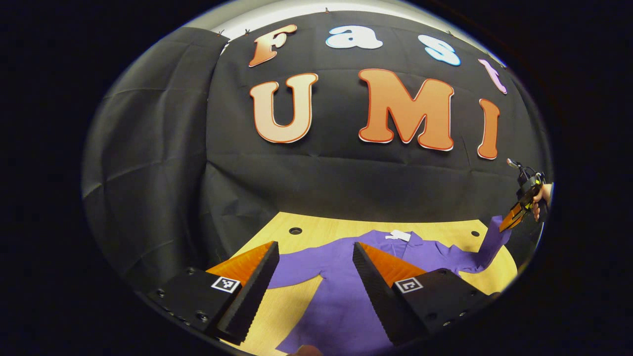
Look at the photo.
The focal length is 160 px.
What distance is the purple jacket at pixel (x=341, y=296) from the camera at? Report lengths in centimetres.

30.8 centimetres

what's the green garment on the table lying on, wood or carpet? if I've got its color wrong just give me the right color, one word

Purple

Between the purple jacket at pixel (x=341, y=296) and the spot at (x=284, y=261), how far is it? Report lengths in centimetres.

23.9 centimetres

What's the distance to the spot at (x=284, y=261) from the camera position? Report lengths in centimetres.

46.6 centimetres

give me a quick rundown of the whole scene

A purple garment is spread out on a light wooden table, with black and orange gripper jaws in the foreground. A second gripper, held by a hand on the right, is at one of the sleeves. Behind the table is a black cloth backdrop with big colorful letters on it.

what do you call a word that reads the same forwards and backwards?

It's called a palindrome.

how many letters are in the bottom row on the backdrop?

three letters

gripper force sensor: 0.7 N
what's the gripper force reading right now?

The gripper force sensor reads 0.7 N.

